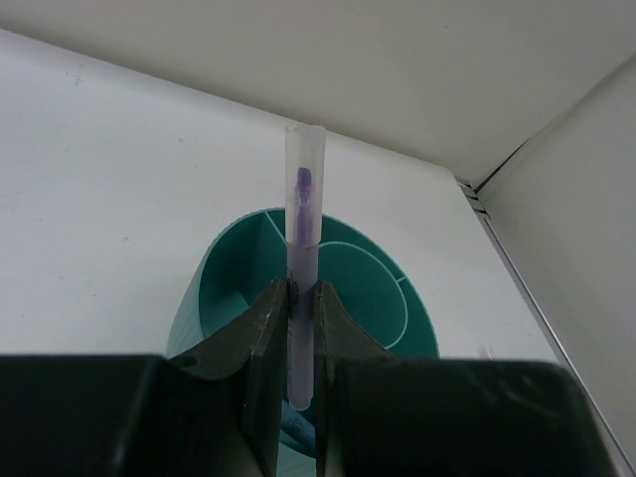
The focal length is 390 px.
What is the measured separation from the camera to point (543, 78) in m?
0.527

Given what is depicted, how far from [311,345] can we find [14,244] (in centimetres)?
21.0

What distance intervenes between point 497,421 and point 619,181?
0.653 meters

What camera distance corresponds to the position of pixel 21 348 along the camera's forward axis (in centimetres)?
20.9

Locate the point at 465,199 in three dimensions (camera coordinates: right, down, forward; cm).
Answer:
(23.6, -7.0, 60.3)

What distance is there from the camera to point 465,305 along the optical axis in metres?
0.437

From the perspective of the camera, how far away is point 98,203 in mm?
286

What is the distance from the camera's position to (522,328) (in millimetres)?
467

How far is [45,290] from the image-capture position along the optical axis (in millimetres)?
232

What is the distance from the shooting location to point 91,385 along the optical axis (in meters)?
0.032

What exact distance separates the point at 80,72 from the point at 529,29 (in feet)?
1.624

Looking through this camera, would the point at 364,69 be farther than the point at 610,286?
No

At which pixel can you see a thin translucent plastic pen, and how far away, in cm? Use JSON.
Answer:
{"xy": [301, 229], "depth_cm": 12.9}

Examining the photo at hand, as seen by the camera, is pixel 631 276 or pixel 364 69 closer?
pixel 364 69

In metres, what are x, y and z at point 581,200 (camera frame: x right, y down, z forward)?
(0.396, -0.065, 0.568)

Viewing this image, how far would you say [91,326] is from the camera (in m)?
0.233

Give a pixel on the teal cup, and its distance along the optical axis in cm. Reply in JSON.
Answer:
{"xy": [373, 288], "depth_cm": 21.7}

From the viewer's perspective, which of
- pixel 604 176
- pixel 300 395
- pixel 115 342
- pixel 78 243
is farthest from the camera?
pixel 604 176

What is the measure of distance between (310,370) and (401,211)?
363mm
